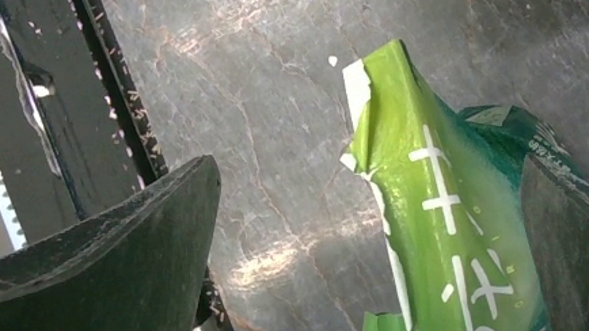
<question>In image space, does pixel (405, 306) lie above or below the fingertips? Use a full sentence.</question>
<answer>In the photo, pixel (405, 306) is below the fingertips.</answer>
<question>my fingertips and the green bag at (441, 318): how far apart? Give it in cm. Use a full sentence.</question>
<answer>The separation between the fingertips and the green bag at (441, 318) measures 8.6 centimetres.</answer>
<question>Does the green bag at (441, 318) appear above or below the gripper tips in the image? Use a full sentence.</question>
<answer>In the image, the green bag at (441, 318) is below the gripper tips.</answer>
